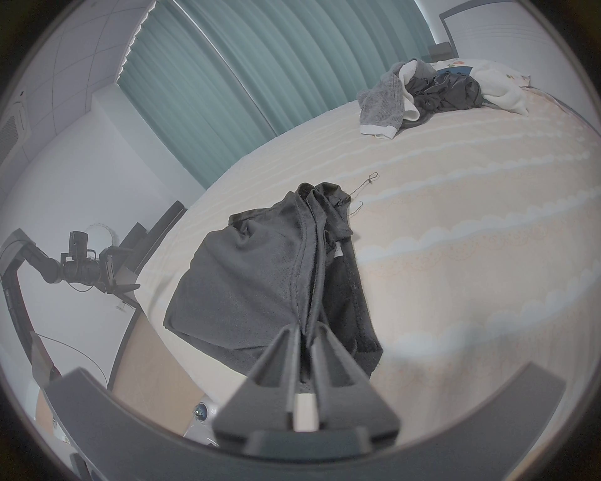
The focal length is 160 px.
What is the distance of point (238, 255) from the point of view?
188 millimetres

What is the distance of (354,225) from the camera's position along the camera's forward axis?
16.3cm

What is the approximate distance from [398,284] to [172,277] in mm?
489

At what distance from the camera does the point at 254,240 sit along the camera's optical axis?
19.0 cm

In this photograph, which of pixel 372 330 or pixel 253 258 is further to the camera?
pixel 253 258

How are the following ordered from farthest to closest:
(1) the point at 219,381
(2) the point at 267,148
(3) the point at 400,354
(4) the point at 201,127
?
(4) the point at 201,127 > (2) the point at 267,148 > (1) the point at 219,381 > (3) the point at 400,354

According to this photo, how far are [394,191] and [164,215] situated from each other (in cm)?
268.0

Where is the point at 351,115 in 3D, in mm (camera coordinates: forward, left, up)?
(514, -196, 480)

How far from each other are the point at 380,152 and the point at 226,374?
1.171 feet

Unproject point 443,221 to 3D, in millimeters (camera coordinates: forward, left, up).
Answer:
(111, -122, 16)

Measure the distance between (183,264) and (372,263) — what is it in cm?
44.2

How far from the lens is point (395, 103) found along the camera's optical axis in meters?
0.227

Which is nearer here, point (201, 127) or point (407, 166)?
point (407, 166)

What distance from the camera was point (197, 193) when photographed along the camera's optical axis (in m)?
2.281

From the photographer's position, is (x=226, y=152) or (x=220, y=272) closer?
(x=220, y=272)

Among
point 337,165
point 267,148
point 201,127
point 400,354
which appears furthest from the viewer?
point 201,127

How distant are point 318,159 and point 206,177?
2529 millimetres

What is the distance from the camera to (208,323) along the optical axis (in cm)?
14.8

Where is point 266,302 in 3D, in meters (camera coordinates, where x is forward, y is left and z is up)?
(0.131, 0.029, -0.052)

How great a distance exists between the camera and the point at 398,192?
0.521 feet

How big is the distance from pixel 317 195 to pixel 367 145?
202mm

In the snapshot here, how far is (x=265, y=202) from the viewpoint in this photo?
326 mm

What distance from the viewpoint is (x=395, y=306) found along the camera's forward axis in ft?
0.312
